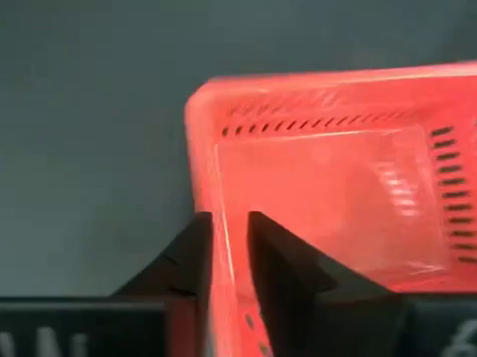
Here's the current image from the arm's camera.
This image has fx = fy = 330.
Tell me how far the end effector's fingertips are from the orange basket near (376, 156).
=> About 10.0cm straight-line.
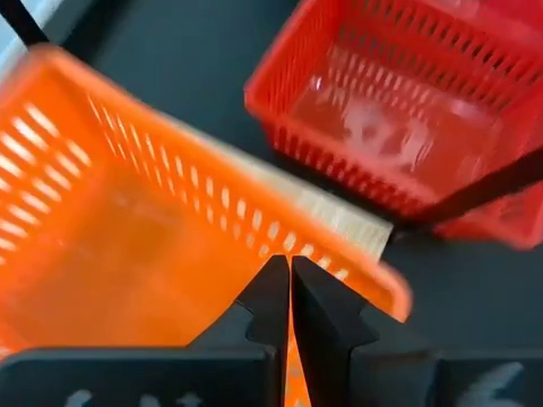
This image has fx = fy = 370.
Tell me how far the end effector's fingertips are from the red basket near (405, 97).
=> About 20.0cm straight-line.
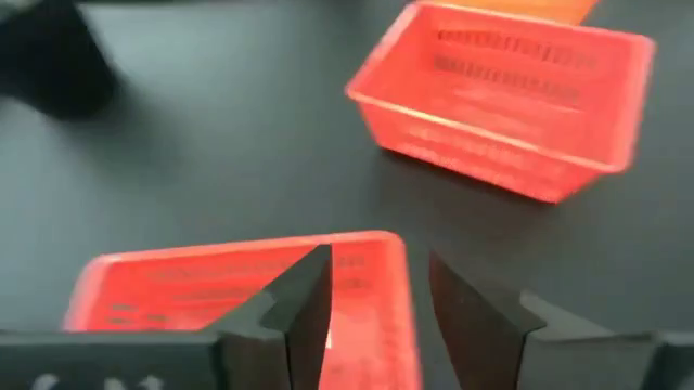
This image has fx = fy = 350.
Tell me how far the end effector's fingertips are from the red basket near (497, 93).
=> About 22.5cm straight-line.
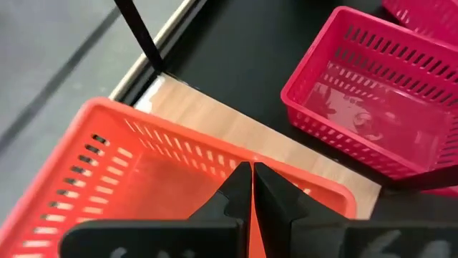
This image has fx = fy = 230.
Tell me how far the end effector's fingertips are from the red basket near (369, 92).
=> About 19.1cm straight-line.
